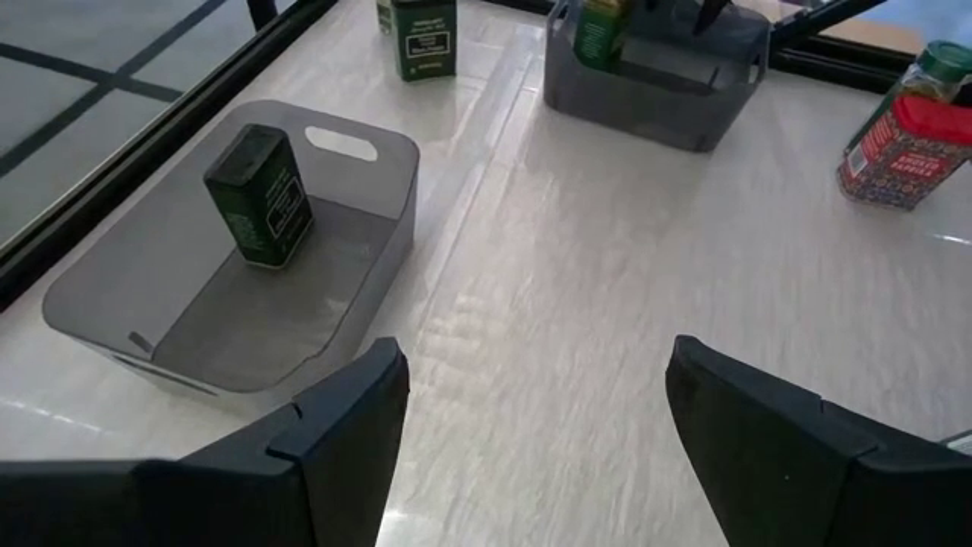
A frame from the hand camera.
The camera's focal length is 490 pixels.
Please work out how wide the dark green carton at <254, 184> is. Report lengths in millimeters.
65
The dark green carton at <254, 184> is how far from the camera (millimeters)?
328
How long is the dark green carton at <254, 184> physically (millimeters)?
93
